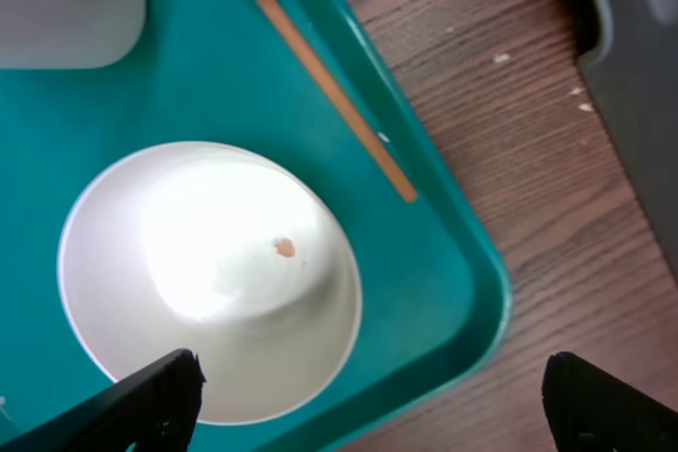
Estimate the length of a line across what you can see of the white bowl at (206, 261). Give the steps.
Real size: about 11.8 cm
Edges: (70, 212), (352, 347)
Size in pixels = sqrt((352 - 70)^2 + (347 - 212)^2) = 313 px
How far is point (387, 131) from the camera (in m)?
0.185
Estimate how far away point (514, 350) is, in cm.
21.5
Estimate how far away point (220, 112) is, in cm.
18.8
